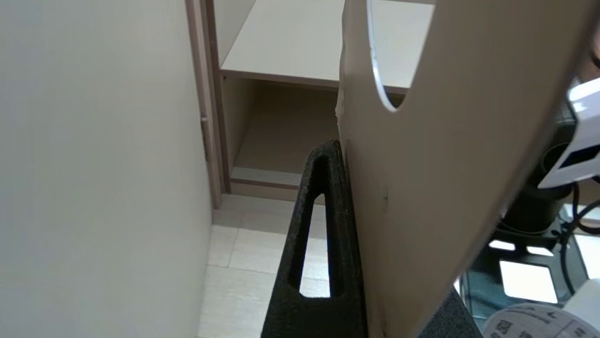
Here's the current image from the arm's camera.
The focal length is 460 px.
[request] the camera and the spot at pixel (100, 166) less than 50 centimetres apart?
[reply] Nope
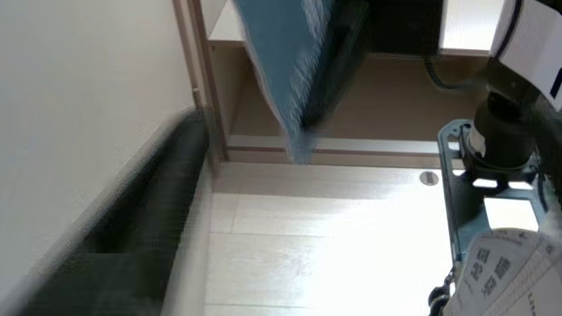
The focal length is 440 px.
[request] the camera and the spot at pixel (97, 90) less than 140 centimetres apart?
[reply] Yep
